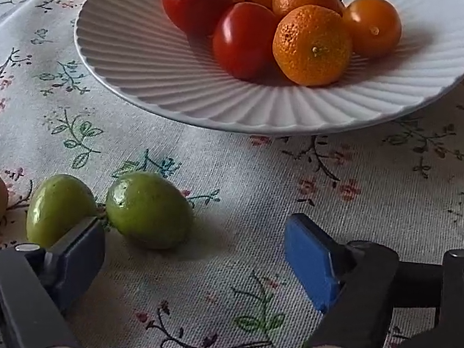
Where would the green fruit at [146, 207] land, top or bottom, once the image is given a quarter-turn counterclockwise? Bottom
If arms enter from the left and right edges of the photo and the nearer arm always does the grasp, should the left arm take the white ribbed plate at [126, 39]? Yes
